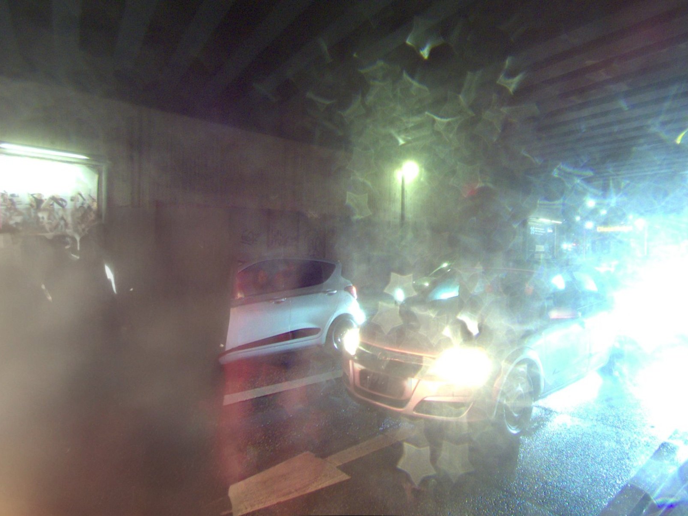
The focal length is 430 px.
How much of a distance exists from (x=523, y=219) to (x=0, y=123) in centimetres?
2218

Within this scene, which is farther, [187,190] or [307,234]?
[307,234]

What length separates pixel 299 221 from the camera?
13.4 meters

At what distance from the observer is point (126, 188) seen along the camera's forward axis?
33.3 feet

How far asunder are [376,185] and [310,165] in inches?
118

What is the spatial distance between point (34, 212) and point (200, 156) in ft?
12.8

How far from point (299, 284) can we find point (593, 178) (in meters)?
21.1

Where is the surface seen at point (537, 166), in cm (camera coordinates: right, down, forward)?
(870, -397, 1902)

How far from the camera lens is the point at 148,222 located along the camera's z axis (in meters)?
10.5

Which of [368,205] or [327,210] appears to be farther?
[368,205]

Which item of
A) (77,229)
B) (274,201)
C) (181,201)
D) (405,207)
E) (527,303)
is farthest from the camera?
(405,207)

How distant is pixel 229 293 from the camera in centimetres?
513

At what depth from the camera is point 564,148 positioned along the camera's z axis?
51.7ft

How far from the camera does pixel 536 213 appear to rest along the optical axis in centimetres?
2424

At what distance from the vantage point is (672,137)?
13.8 meters

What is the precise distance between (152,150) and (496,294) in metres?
8.91

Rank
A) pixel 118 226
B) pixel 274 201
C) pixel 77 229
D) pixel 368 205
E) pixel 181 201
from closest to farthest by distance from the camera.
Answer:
pixel 77 229
pixel 118 226
pixel 181 201
pixel 274 201
pixel 368 205

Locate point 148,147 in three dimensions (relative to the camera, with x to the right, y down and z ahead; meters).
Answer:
(-4.74, -2.59, 10.45)

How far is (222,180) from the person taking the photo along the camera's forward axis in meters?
11.7

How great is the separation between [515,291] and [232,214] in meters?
8.25

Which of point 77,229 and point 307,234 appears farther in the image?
point 307,234

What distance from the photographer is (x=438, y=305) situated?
4338 millimetres

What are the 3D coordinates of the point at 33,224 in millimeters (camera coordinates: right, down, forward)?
(-6415, -664, 8940)
